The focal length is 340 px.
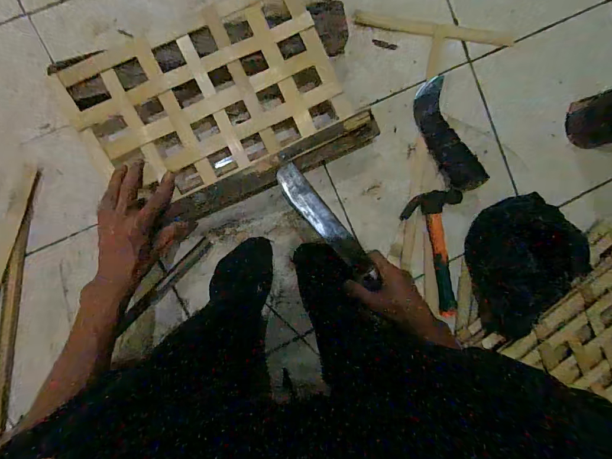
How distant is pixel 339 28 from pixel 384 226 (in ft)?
1.00

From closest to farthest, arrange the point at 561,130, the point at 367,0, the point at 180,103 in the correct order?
the point at 180,103 → the point at 367,0 → the point at 561,130

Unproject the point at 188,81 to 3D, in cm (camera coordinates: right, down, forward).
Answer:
(-15.8, -20.0, 45.8)

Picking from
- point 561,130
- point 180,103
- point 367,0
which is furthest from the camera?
point 561,130

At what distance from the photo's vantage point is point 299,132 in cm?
48.0

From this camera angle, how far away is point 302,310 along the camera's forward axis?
533 millimetres

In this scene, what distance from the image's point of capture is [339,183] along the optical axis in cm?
54.7

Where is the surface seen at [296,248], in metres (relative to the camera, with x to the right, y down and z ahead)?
(-0.015, 0.030, 0.542)

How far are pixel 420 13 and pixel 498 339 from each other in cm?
55.5

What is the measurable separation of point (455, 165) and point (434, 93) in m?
0.12

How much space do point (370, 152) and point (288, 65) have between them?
0.599ft

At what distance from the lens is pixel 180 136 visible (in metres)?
0.46

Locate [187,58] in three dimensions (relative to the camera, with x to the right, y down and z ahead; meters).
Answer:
(-0.158, -0.229, 0.454)

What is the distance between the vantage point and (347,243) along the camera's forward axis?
50.5 centimetres

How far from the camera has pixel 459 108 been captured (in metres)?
0.56

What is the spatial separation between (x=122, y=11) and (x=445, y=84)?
498mm

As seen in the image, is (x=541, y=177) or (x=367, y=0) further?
(x=541, y=177)

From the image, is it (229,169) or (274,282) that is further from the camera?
(274,282)

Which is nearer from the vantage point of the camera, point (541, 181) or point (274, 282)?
point (274, 282)

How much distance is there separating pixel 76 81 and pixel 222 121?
18.6 cm

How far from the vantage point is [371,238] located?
56.0 centimetres

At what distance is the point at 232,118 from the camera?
47.1 cm

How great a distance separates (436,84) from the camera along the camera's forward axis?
55.3cm
